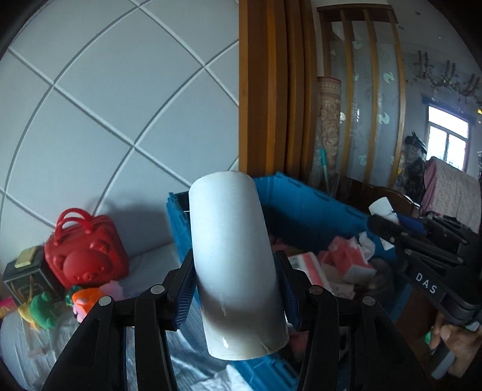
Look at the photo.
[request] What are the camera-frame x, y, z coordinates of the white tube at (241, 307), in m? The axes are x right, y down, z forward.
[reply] [0.002, 0.049, 0.080]
